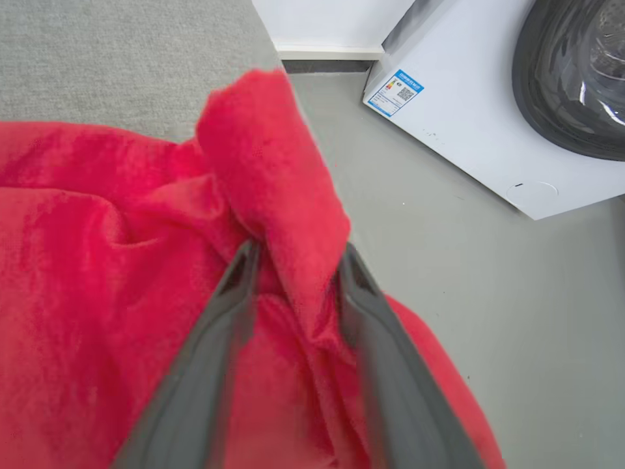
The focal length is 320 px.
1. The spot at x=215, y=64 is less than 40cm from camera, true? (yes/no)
Yes
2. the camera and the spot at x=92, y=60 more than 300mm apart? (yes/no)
No
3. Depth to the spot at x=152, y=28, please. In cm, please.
19cm
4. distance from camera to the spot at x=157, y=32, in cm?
19cm
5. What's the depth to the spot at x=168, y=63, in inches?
7in
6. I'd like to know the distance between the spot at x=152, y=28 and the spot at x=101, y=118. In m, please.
0.08m
